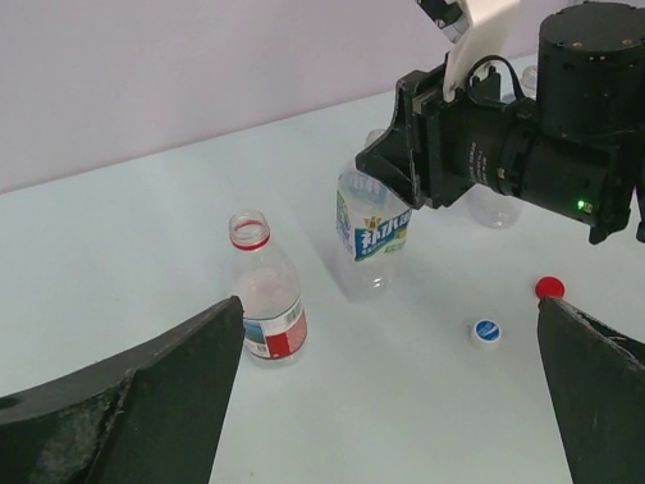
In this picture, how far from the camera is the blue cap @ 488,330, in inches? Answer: 20.6
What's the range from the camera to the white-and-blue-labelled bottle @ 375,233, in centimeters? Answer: 45.4
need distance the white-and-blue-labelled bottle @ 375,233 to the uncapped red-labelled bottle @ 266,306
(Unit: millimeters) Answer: 115
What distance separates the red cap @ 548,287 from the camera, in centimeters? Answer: 57.5
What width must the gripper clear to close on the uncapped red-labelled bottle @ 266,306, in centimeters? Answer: 5.6
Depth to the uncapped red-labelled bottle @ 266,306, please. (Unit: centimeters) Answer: 42.6
